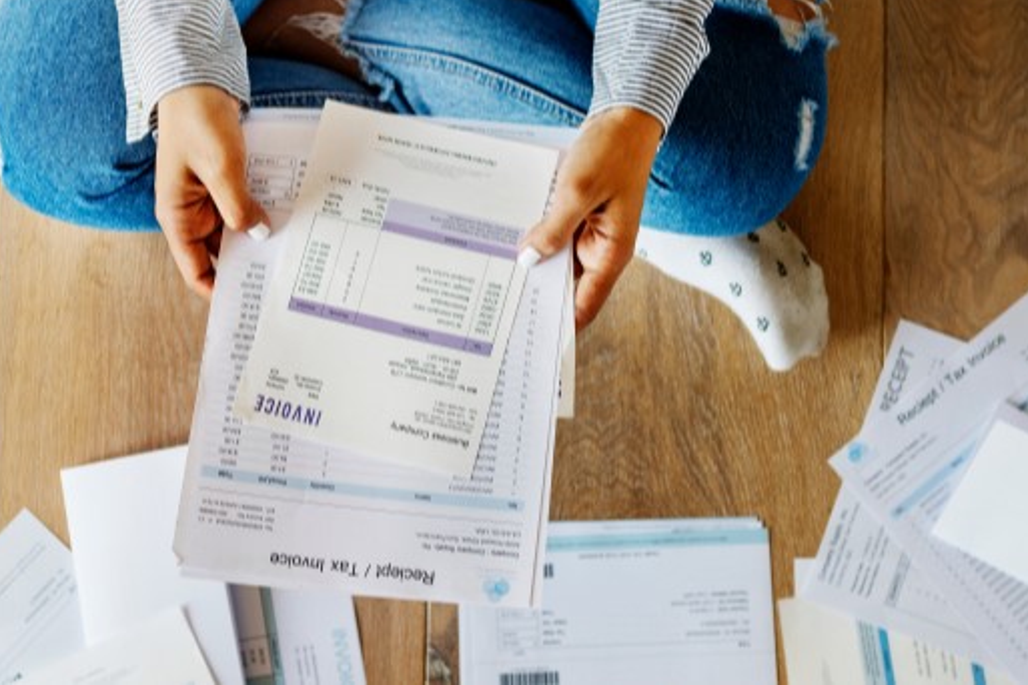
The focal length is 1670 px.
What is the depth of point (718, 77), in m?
1.019
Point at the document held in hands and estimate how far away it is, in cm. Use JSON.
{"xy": [395, 289], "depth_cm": 94.2}
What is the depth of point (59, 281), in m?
1.185
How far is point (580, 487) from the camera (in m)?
1.163
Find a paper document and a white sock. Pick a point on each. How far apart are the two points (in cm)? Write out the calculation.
Paper document: pixel (361, 493), depth: about 96.9 cm
White sock: pixel (752, 285), depth: about 112.1 cm
Offset across the image: about 28.6 cm
Depth offset = 112.1 - 96.9 = 15.2 cm
Total distance = sqrt(offset across the image^2 + depth offset^2) = sqrt(28.6^2 + 15.2^2) = 32.4 cm
